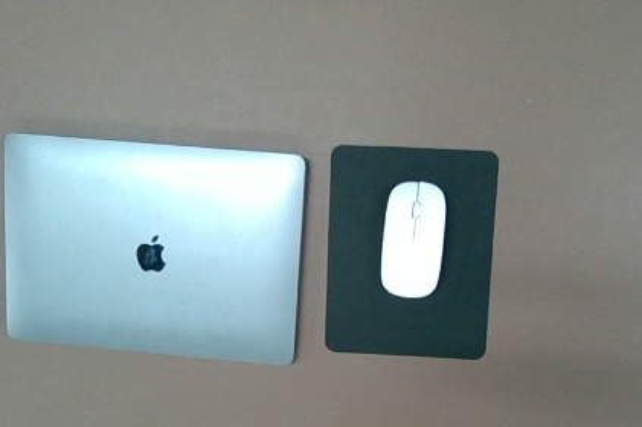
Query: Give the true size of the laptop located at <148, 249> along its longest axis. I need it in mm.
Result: 303 mm.
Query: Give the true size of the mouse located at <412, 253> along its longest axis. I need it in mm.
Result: 113 mm.
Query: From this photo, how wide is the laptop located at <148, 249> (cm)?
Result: 20.9 cm.
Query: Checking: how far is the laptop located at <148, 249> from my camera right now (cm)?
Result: 59.4 cm.
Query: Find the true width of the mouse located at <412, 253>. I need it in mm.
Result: 59 mm.
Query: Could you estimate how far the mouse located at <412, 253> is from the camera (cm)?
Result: 57.3 cm.
